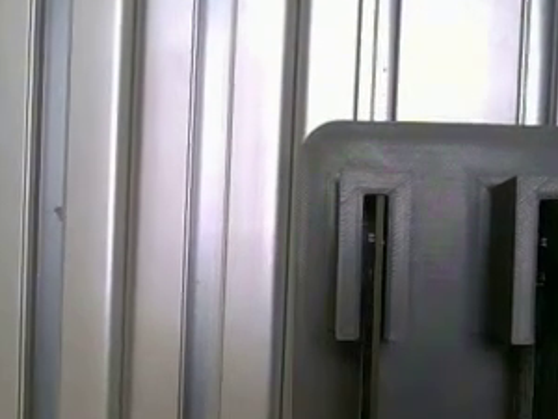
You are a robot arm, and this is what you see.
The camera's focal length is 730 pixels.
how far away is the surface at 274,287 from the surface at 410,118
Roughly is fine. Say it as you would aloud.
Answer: five centimetres
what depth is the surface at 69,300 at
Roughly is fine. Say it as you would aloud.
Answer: eighteen centimetres
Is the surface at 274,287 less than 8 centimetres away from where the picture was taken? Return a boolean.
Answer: false
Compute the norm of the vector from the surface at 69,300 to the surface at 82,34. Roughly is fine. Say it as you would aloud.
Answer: seven centimetres
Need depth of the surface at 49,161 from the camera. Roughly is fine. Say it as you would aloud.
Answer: nineteen centimetres
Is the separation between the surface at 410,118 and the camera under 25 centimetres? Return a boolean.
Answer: true
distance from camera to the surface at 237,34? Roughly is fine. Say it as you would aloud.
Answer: nineteen centimetres
